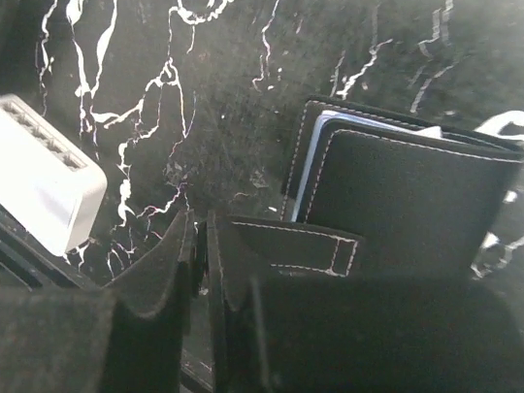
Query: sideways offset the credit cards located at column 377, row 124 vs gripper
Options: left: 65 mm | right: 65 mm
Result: right: 65 mm
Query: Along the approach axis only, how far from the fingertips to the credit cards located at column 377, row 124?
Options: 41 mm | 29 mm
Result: 29 mm
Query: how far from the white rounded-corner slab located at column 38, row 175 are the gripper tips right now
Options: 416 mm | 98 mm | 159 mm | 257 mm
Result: 159 mm
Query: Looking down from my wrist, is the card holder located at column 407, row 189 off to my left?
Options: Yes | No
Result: No
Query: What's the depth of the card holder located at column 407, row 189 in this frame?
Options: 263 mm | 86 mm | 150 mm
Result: 150 mm
